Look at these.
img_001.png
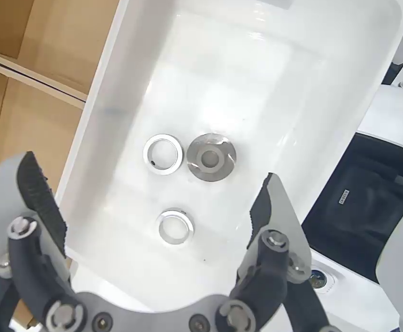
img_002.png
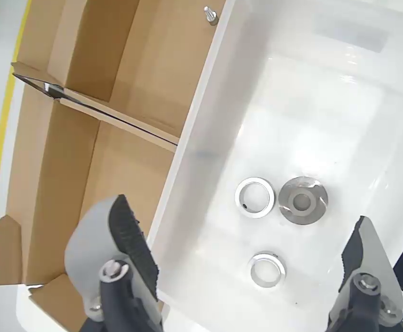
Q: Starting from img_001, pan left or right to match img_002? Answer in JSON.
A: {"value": "left"}
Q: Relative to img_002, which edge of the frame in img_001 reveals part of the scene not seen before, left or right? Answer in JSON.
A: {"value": "right"}
